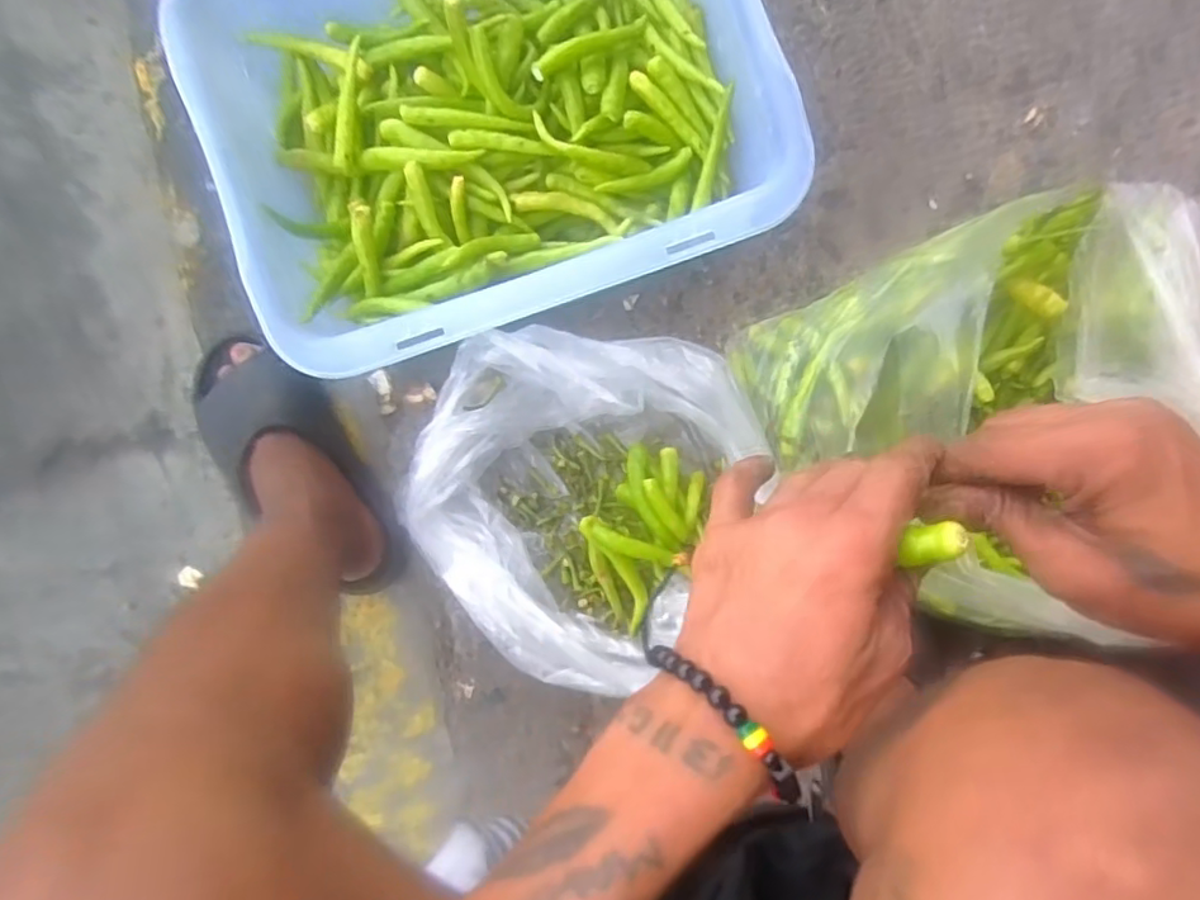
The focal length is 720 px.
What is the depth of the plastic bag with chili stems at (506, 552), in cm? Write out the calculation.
Edge pixels: (688, 342), (517, 670)
True size ≈ 29.9 cm
Size in the image = √((688 − 517)² + (670 − 342)²) = 370 px
Depth = focal length × true size ÷ size in the image = 720 × 29.9 ÷ 370 = 58.2 cm
